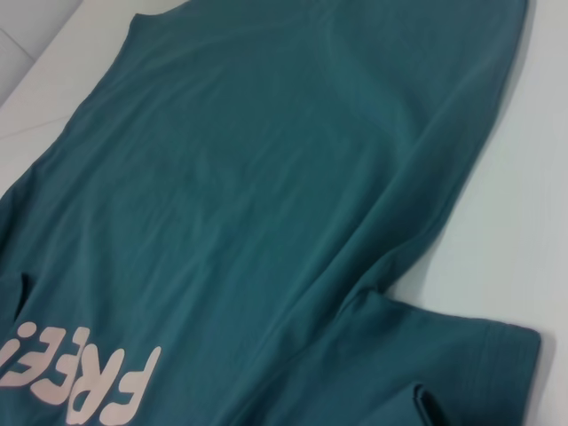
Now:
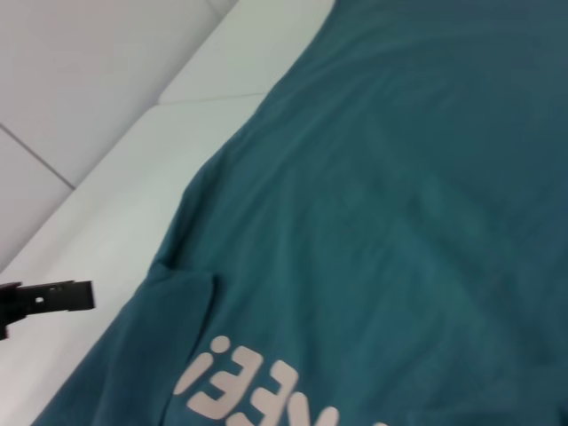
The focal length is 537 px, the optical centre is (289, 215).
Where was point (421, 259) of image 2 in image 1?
[192, 214]
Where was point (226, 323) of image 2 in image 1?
[32, 311]
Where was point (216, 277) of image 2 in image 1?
[25, 275]
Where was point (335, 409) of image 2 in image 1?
[122, 350]
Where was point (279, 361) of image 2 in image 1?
[78, 328]
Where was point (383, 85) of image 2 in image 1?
[170, 88]
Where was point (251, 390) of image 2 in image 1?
[56, 359]
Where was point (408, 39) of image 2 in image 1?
[190, 49]
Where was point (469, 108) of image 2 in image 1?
[231, 94]
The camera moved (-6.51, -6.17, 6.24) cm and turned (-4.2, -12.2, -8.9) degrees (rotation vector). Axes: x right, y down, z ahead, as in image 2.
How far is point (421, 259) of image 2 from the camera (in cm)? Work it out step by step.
Same point in image 1: (192, 214)
Lens distortion: small
Corrected for the turn = (192, 214) rotated by (4.2, 12.2, 8.9) degrees = (311, 169)
Disparity in x = 311 - 421 = -110 px
Pixels from centre = 311 - 289 = 22 px
Depth = (focal length × move right - pixels from centre × move ahead) / disparity = (537 × (-6.51) - 22 × 6.24) / (-110) = (-3495.87 - 137.28) / (-110) = -3633.15 / (-110) = 33.0 cm
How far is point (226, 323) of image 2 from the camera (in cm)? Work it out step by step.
Same point in image 1: (32, 311)
Lens distortion: small
Corrected for the turn = (32, 311) rotated by (4.2, 12.2, 8.9) degrees = (155, 236)
Disparity in y = 236 - 323 = -87 px
Pixels from centre = 236 - 215 = 21 px
Depth = (focal length × move down - pixels from centre × move ahead) / disparity = (537 × (-6.17) - 21 × 6.24) / (-87) = (-3313.29 - 131.04) / (-87) = -3444.33 / (-87) = 39.6 cm
